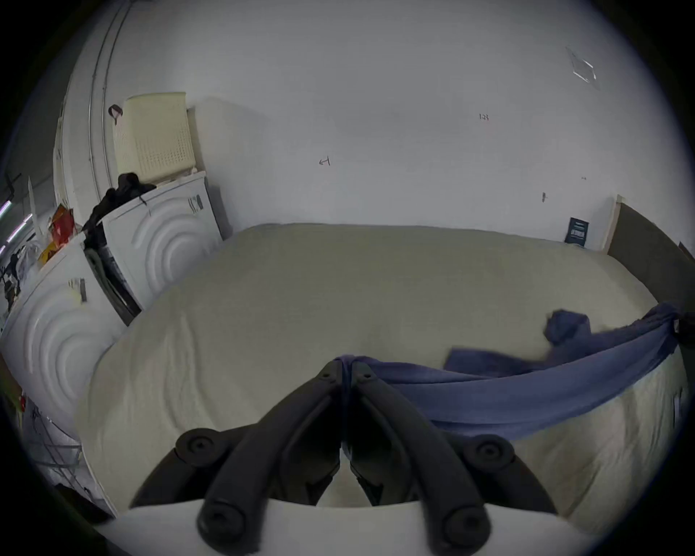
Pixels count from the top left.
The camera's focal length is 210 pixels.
in the picture how much farther away the surface at [278, 138] is than the surface at [202, 356]
Report lengths in cm. Answer: Approximately 40.2 centimetres.
distance from camera to the surface at [210, 205], in cm? Answer: Approximately 82.7 centimetres.
Depth estimate for the surface at [380, 146], please. Report lengths in cm. Answer: Approximately 66.7 centimetres.
